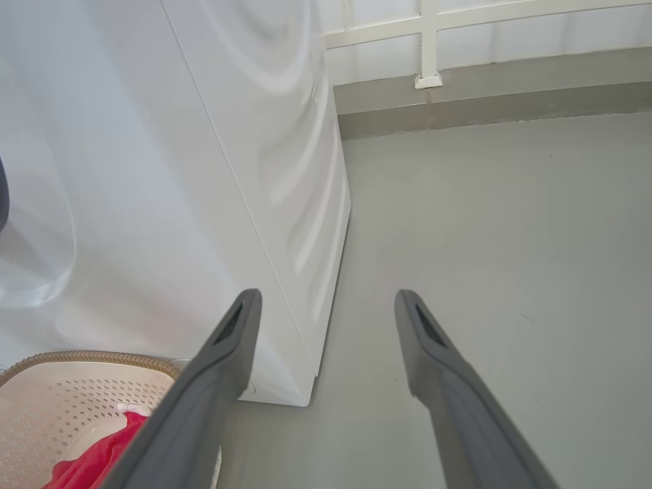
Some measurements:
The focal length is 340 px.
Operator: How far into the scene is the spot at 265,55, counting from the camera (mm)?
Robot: It's 323 mm away.
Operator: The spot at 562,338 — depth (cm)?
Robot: It's about 46.5 cm away.
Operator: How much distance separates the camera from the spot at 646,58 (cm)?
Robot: 94.0 cm or so.
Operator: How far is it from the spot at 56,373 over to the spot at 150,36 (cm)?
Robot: Approximately 45.1 cm.
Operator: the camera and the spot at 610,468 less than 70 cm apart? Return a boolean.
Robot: true
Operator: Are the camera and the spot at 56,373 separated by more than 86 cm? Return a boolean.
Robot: false
